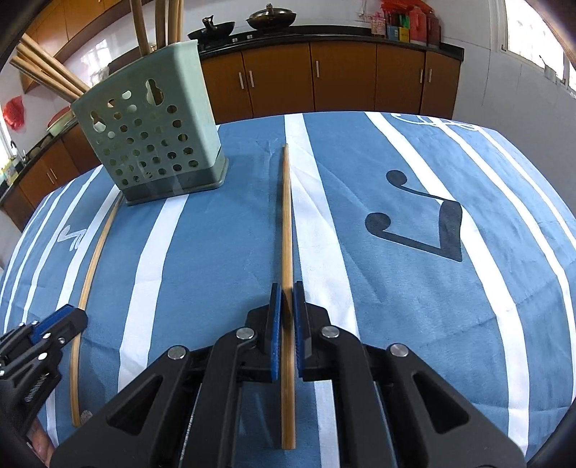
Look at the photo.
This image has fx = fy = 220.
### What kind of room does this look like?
A kitchen

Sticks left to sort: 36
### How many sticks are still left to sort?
There are 36 sticks left to sort.

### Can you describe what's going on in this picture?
A black gripper reaches over a table with a striped, music-note-patterned cover, its jaws on either side of a thin wooden stick. Another stick lies to the left, near a green perforated holder with more sticks standing in it. Wooden cabinets and a dark counter with cookware are in the background.

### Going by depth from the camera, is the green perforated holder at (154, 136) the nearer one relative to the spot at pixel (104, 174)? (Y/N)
Y

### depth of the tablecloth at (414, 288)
Depth: 12.3 cm.

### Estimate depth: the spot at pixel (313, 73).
Roughly 104.0 cm.

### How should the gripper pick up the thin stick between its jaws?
Close the jaws gently around the stick and lift it slowly so it doesn't slip or snap.

